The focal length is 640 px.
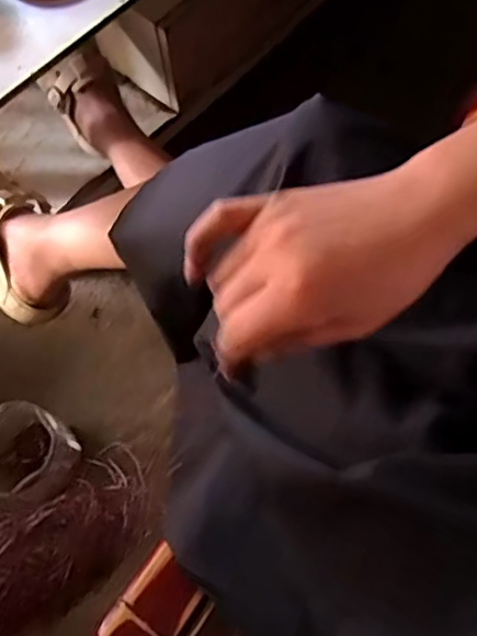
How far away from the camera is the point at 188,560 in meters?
0.562

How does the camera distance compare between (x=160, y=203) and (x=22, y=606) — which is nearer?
(x=22, y=606)

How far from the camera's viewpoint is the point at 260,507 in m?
0.536

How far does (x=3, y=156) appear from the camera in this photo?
3.132 feet

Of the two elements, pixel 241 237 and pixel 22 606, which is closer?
pixel 22 606

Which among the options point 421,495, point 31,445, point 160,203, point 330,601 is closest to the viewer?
point 421,495

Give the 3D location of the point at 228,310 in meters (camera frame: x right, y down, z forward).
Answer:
(-0.005, -0.005, 0.320)

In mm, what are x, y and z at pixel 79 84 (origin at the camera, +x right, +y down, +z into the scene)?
(-208, -307, 822)

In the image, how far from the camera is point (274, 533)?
0.529 m

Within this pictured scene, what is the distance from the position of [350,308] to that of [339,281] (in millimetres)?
16

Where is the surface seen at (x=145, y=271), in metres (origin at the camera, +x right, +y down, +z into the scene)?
(-0.090, -0.048, 0.627)

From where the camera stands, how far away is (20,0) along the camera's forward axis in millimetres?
611

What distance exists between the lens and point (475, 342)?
455 mm

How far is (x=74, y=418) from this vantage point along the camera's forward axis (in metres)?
0.941

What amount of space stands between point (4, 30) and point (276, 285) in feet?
1.531

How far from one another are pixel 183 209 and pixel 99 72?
13.89 inches

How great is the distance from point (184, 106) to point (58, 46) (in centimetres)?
46.8

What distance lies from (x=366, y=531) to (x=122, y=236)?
1.131 ft

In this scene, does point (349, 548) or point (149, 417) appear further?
point (149, 417)

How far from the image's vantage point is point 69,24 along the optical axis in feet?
1.952

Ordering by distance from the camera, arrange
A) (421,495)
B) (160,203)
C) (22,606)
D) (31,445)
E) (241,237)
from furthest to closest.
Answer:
(31,445)
(160,203)
(421,495)
(241,237)
(22,606)

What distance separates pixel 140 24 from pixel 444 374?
0.636 m

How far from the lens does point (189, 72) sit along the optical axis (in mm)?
1064
